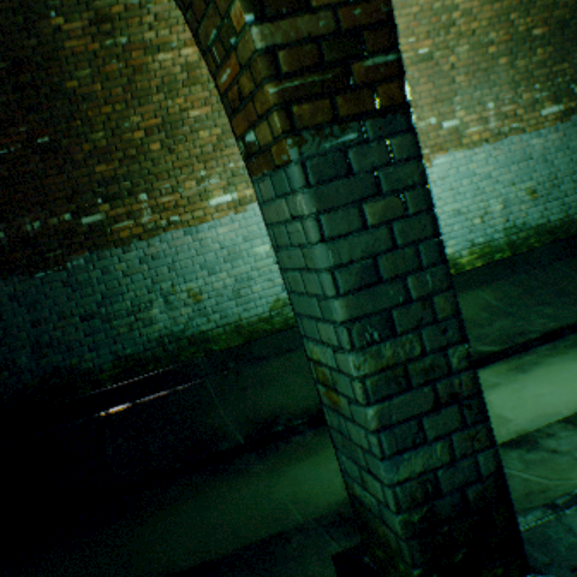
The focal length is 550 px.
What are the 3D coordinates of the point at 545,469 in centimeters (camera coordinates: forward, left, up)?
(383, -152, -108)

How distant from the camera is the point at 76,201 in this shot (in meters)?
6.10

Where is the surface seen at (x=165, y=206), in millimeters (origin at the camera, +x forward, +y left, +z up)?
(6510, 1512, 1004)

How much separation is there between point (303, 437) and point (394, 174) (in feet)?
13.5

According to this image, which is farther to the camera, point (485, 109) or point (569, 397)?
point (485, 109)

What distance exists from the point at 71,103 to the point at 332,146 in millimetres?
4879

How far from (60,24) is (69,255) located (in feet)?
8.39

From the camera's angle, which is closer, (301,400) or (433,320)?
(433,320)

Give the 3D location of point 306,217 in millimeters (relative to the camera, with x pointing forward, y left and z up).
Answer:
(1827, -50, 239)

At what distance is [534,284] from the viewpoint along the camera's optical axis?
787 centimetres

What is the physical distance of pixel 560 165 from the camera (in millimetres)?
8486

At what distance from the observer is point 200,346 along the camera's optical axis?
22.2 feet

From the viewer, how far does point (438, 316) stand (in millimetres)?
2000

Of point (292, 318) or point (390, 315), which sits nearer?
point (390, 315)

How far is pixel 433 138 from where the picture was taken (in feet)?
25.4

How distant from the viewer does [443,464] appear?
79.8 inches

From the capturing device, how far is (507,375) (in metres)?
5.99

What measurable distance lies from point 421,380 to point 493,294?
6.14m

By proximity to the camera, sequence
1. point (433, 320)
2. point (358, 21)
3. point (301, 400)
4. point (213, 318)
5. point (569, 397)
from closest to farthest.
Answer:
point (358, 21) < point (433, 320) < point (569, 397) < point (301, 400) < point (213, 318)

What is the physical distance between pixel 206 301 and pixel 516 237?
4.46 meters

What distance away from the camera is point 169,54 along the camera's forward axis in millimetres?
5825

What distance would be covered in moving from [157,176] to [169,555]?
4.10m

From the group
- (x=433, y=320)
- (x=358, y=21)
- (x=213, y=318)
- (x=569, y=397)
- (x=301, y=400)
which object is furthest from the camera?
(x=213, y=318)
